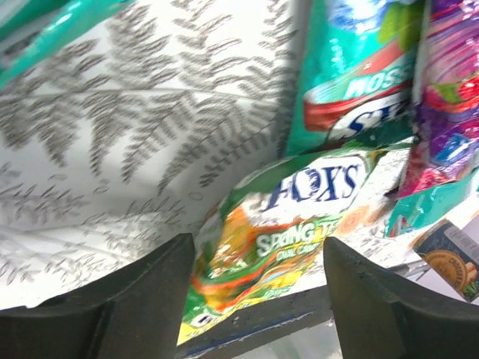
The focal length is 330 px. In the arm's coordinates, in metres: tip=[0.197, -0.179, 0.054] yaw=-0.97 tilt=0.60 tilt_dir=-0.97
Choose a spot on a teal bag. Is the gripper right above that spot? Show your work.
Teal bag: at (36, 27)
Going straight down, the gripper lands at: (251, 235)
Gap right in the picture ≈ -0.043 m
Gap up in the picture ≈ 0.097 m
Picture right, in the arm's axes = (cos(yaw), sin(yaw)) = (cos(-0.97), sin(-0.97)) = (0.565, -0.825)
Picture up, in the arm's axes = (-sin(yaw), cos(yaw)) = (0.825, 0.565)
Move = gap right · picture right + gap up · picture up = -0.043 · (0.565, -0.825) + 0.097 · (0.825, 0.565) = (0.056, 0.090) m
Target = tip + move = (0.197, -0.179) + (0.056, 0.090) = (0.253, -0.089) m
Length of the move = √(0.056² + 0.090²) = 0.106 m
Lined up (within 0.02 m)? 0.106 ≥ 0.02, so no
